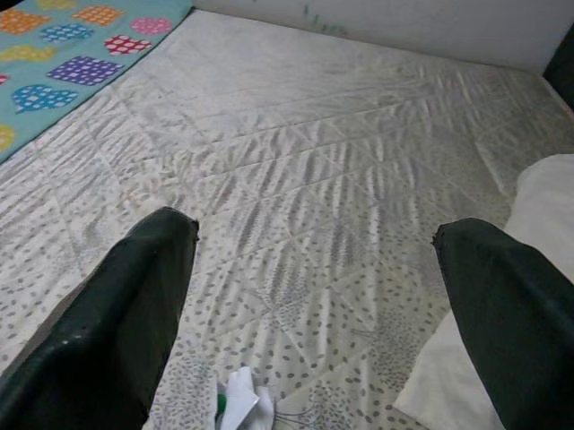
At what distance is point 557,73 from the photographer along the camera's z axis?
1.090m

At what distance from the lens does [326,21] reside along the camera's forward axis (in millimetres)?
1217

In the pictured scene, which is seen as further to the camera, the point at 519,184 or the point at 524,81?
the point at 524,81

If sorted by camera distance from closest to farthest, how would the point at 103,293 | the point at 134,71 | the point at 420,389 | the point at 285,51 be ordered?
the point at 103,293 → the point at 420,389 → the point at 134,71 → the point at 285,51

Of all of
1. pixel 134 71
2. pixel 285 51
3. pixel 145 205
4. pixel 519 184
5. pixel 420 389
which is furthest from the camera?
pixel 285 51

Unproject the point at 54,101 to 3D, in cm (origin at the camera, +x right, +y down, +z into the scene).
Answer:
(-48.0, -23.4, 75.2)

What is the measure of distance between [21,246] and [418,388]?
53.9 cm

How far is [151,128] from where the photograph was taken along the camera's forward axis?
72.5 cm

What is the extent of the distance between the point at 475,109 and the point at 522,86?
0.267 m

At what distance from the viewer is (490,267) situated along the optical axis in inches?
3.05

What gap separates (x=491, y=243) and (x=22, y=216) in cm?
62.9

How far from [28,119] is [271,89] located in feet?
1.686

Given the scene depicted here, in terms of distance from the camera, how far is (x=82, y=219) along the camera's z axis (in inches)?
21.42

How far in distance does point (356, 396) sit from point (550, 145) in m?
0.805

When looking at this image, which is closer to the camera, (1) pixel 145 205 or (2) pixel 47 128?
(1) pixel 145 205

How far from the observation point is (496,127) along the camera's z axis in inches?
35.24

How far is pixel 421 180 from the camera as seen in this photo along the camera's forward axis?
0.707 m

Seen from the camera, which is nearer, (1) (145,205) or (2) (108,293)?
(2) (108,293)

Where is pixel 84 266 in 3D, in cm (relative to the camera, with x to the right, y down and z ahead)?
(-27.0, 7.0, 48.7)

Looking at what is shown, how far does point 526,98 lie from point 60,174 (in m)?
1.165

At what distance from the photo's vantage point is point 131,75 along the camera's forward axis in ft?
2.847

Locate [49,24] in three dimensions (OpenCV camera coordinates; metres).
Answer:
(-0.645, -0.519, 0.991)

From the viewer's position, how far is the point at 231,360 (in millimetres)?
422
